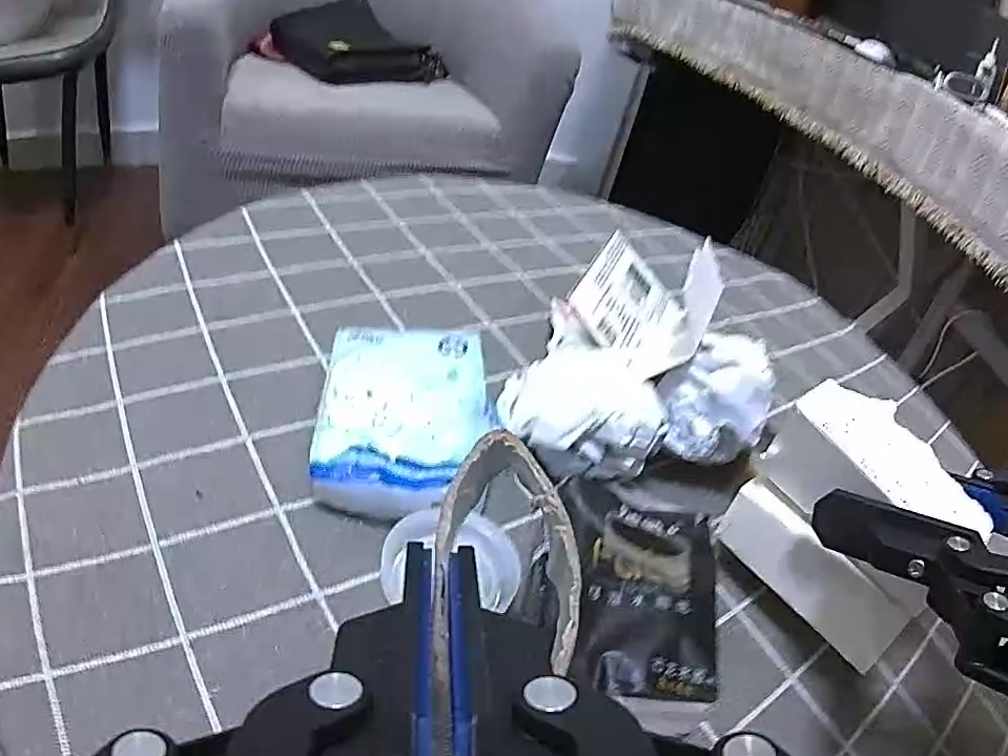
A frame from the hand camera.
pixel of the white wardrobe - no white wardrobe in this image
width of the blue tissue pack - 61 mm
